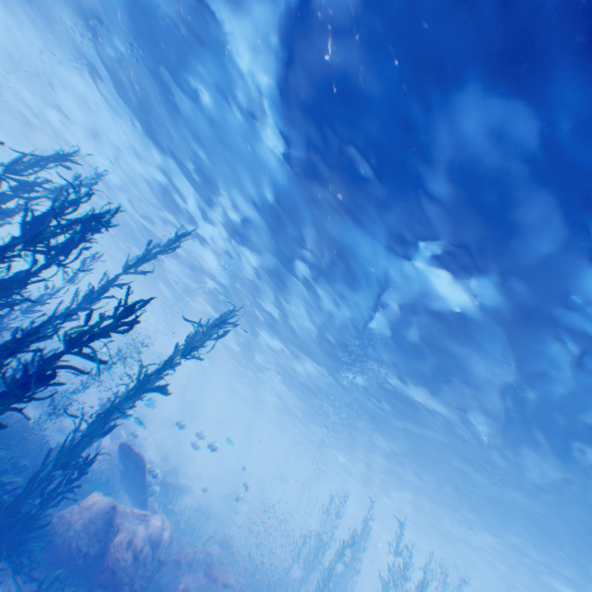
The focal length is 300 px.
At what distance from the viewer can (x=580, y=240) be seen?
7.09 m

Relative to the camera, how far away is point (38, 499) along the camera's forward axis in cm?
946

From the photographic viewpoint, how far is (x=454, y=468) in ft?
63.6

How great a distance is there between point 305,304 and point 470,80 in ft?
39.5

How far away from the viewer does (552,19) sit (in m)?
5.20

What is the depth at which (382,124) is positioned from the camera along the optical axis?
8000 mm

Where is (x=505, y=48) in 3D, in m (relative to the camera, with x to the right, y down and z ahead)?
(4.07, -4.81, 5.75)

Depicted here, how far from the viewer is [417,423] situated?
18250 mm

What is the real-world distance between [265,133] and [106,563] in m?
14.0

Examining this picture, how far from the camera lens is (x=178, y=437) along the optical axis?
136ft

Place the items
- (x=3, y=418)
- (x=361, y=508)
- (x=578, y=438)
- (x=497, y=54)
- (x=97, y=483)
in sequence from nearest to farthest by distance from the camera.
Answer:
(x=497, y=54)
(x=3, y=418)
(x=578, y=438)
(x=97, y=483)
(x=361, y=508)

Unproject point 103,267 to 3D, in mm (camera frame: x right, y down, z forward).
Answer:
(-30216, -4420, 46375)

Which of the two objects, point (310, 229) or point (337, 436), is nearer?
point (310, 229)

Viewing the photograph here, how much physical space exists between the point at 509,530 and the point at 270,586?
16.8 meters

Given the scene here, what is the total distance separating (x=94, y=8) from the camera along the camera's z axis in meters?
11.4

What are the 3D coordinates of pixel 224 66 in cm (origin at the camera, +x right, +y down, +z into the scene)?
(-235, -754, 970)

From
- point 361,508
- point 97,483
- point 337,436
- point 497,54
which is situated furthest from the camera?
point 361,508

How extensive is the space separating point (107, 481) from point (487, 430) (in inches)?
687

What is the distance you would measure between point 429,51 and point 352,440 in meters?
29.5

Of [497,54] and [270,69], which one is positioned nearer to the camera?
[497,54]

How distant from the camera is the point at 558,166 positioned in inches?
254

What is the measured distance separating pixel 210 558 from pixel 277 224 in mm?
13471

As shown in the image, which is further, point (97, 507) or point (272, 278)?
point (272, 278)
